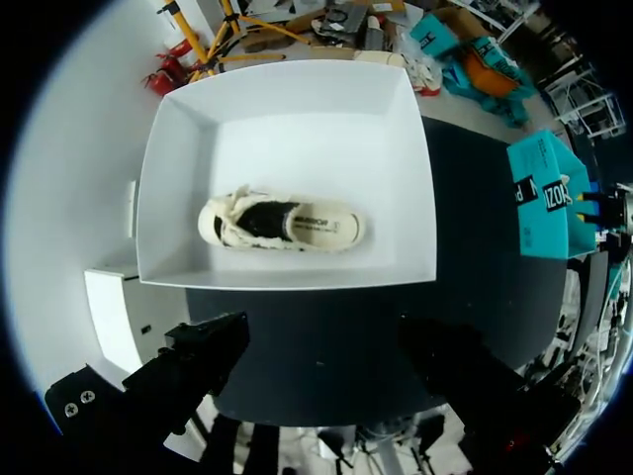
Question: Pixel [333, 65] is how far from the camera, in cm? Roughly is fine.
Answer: I'd say 22 centimeters.

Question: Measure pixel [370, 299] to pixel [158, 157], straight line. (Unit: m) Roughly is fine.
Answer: Around 0.42 meters, point to point.

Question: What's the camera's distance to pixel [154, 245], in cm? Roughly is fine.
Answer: Around 24 centimeters.

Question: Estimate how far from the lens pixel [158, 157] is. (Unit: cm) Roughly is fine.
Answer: It's about 23 centimeters away.

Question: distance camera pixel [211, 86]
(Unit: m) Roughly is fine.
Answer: Around 0.22 meters.

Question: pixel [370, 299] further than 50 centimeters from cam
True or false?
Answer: False.

